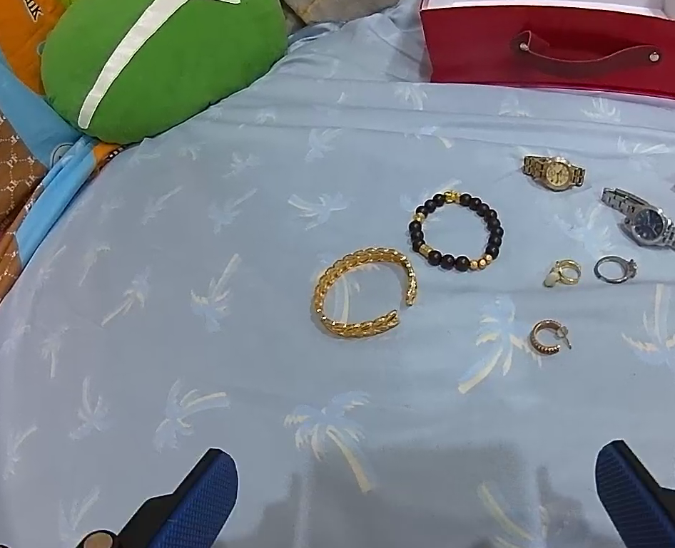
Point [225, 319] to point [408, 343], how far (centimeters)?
11.7 centimeters

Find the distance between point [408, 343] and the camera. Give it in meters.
0.217 meters

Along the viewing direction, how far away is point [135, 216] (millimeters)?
397 millimeters

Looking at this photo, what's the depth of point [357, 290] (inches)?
9.9 inches

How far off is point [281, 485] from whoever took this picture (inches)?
7.2 inches

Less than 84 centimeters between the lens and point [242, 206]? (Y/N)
Y

